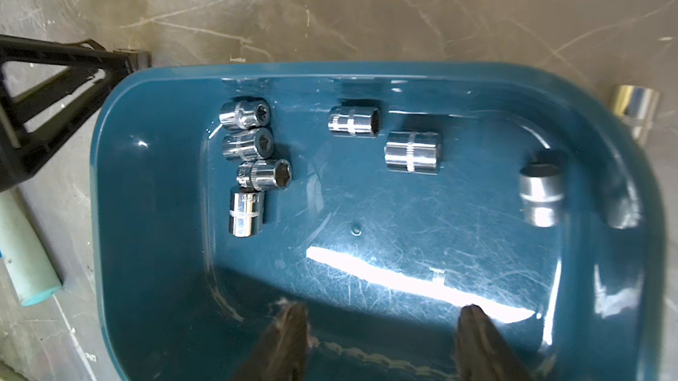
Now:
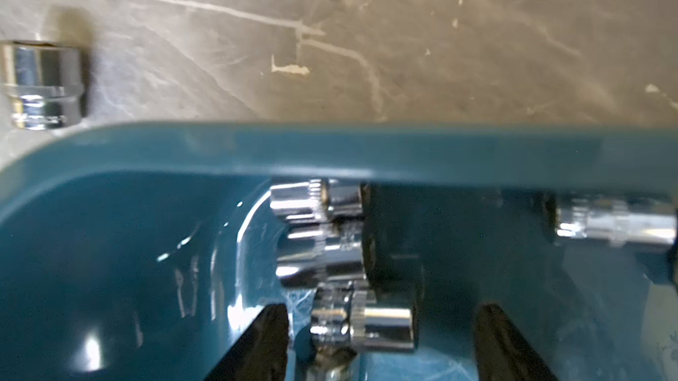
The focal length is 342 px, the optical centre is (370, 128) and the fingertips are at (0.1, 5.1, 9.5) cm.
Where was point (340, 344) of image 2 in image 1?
[251, 187]
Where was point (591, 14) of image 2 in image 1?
[361, 29]
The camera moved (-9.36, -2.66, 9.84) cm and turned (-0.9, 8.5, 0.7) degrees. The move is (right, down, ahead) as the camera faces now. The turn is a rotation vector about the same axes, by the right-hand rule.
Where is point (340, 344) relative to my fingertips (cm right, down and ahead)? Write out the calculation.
Match in image 1: (251, 187)
Lens distortion: small
With the camera's turn undone = (251, 187) rotated by (0.9, -8.5, -0.7) degrees = (192, 187)
Shift in y = 187 - 344 = -157 px
Pixels from centre = 187 - 128 = 59 px
Depth = (focal length · move down - pixels from centre · move ahead) / shift = (342 · (-2.66) - 59 · 9.84) / (-157) = (-909.72 - 580.56) / (-157) = -1490.28 / (-157) = 9.5 cm
Right of the camera ≈ -0.9 cm
Down from the camera ≈ 5.6 cm
Offset = (right, down, depth) - fingertips = (-0.9, 5.6, 9.5) - (0.1, 5.1, 9.5) = (-1.0, 0.5, 0.0) cm
Between the fingers? yes
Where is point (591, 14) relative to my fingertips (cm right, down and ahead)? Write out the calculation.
Match in image 1: (361, 29)
Lens distortion: small
With the camera's turn undone = (361, 29) rotated by (0.9, -8.5, -0.7) degrees = (308, 22)
Shift in x = 308 - 591 = -283 px
Pixels from centre = 308 - 370 = -62 px
Depth = (focal length · move right - pixels from centre · move ahead) / shift = (342 · (-9.36) - (-62) · 9.84) / (-283) = (-3201.12 - (-610.08)) / (-283) = -2591.04 / (-283) = 9.2 cm
Right of the camera ≈ 5.9 cm
Down from the camera ≈ -2.8 cm
Offset = (right, down, depth) - fingertips = (5.9, -2.8, 9.2) - (0.1, 5.1, 9.5) = (5.8, -7.9, -0.3) cm
Between the fingers? no
